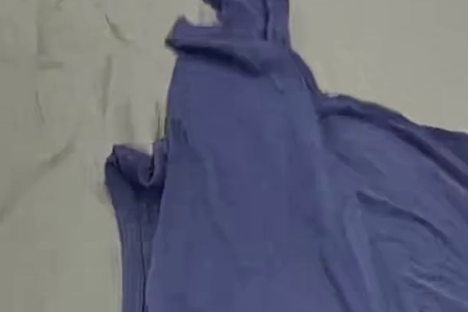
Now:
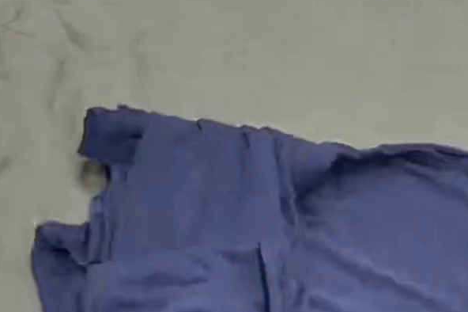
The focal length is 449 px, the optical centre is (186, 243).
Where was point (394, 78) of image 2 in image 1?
[411, 93]
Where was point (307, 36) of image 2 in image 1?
[332, 46]
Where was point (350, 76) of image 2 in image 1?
[372, 89]
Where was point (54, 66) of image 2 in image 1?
[100, 57]
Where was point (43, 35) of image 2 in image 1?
[85, 24]
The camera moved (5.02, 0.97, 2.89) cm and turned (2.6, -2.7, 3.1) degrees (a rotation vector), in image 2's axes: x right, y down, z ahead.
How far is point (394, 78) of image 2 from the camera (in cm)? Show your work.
Match in image 1: (411, 93)
Lens distortion: too large to triangulate
Estimated depth ≈ 43.5 cm
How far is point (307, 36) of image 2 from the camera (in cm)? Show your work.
Match in image 1: (332, 46)
Lens distortion: too large to triangulate
Estimated depth ≈ 46.5 cm
